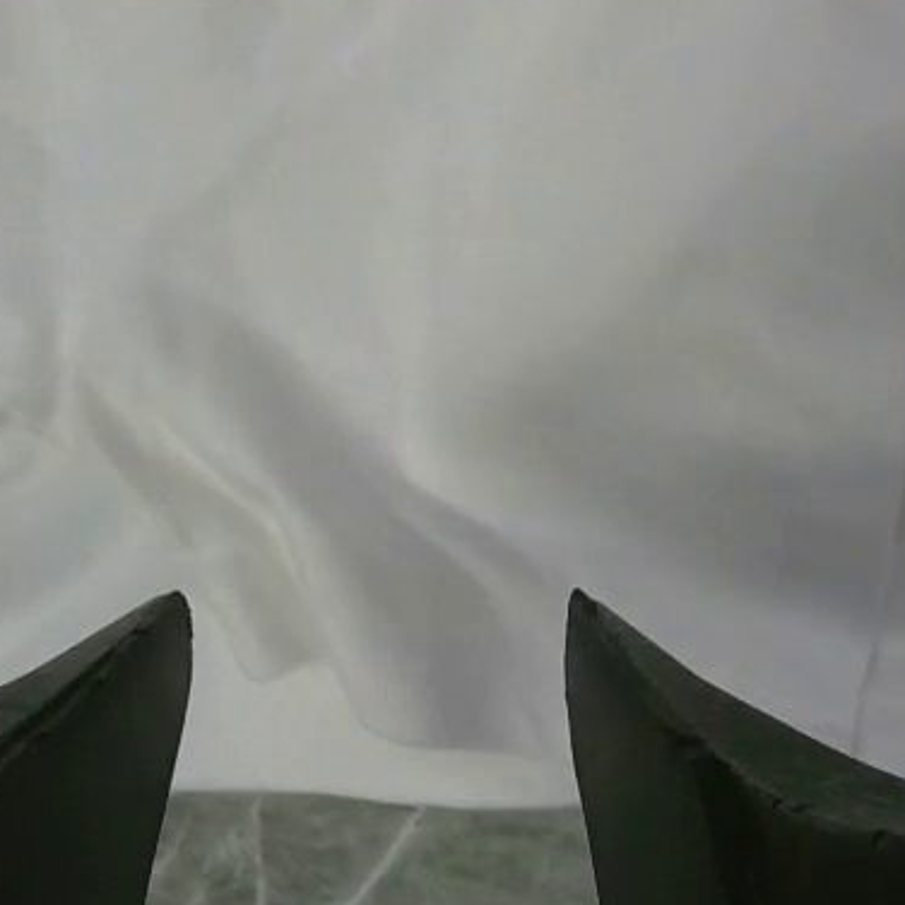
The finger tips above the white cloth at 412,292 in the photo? No.
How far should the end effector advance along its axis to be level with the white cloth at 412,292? About 8.1 centimetres.
